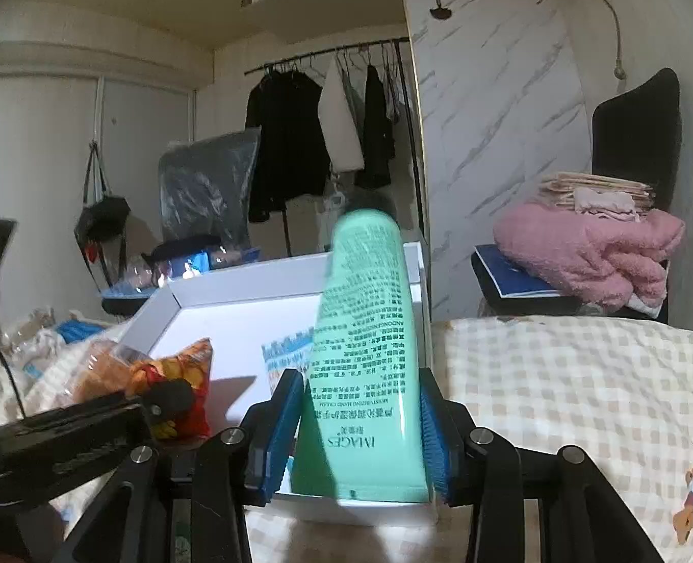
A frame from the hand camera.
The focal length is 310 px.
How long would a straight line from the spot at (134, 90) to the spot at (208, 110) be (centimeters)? 58.7 centimeters.
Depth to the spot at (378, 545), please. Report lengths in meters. 0.094 meters.
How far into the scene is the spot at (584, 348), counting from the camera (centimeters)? 15.3 centimeters.
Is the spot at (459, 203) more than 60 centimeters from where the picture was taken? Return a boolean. True
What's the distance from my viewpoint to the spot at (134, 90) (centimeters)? 130.4 centimeters.
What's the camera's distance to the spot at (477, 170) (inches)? 40.0 inches.
